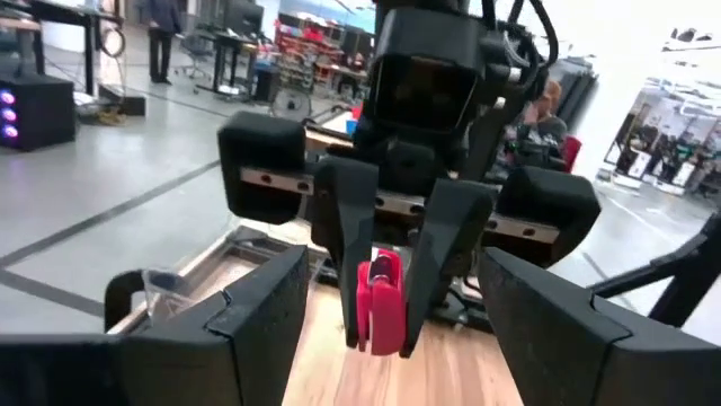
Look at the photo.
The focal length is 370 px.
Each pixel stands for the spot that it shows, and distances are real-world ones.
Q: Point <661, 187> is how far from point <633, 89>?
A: 58.1 in
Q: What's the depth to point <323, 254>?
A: 28.2 in
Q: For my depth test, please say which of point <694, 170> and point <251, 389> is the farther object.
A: Point <694, 170>
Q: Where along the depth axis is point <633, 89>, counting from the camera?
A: 191.9 in
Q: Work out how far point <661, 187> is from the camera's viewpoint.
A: 203.1 in
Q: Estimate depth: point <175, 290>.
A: 19.8 in
